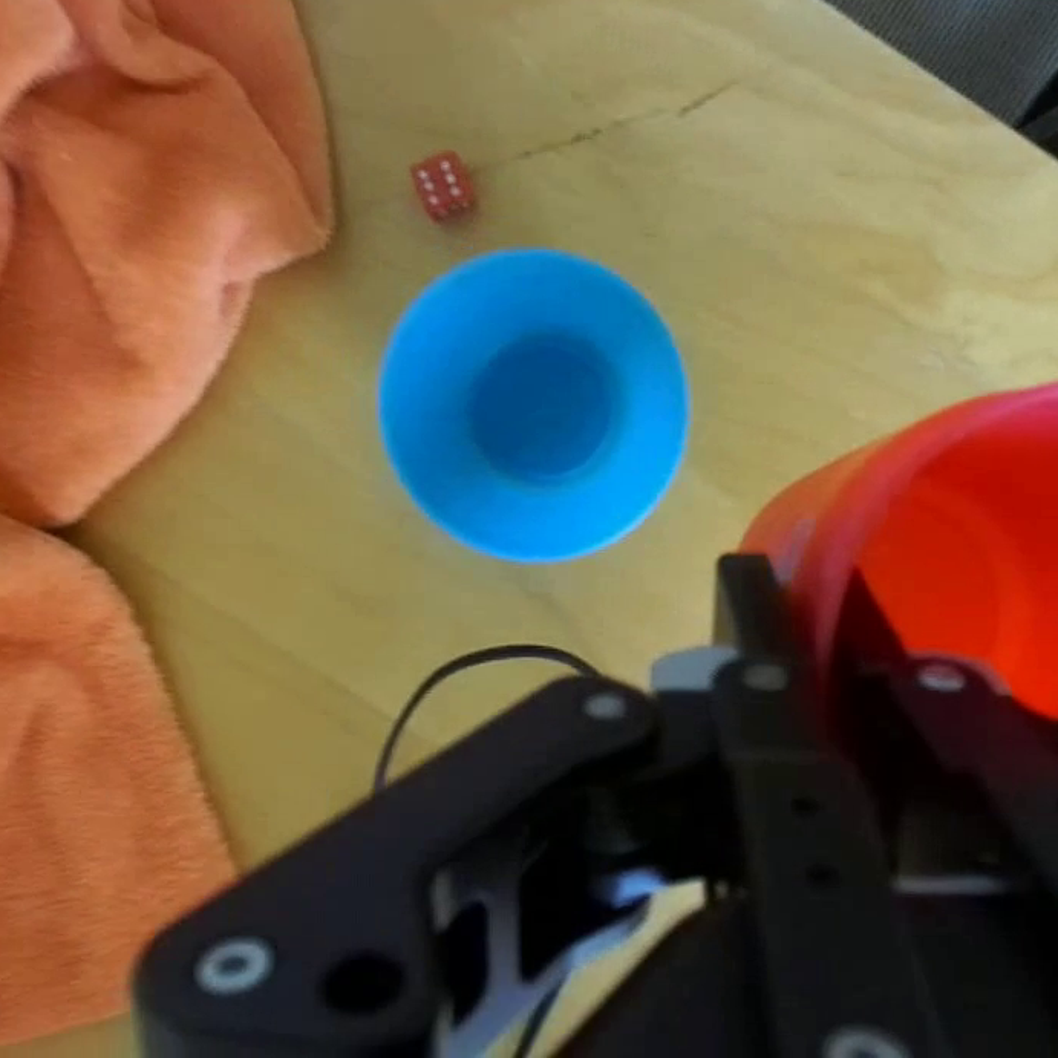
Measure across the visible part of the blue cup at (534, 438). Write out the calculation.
Real size: about 7.8 cm
Opposite edges: (534, 250), (534, 561)
Apparent size = 561 - 250 = 311 px
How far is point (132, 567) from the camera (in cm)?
36.4
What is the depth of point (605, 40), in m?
0.349
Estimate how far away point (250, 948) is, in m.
0.085
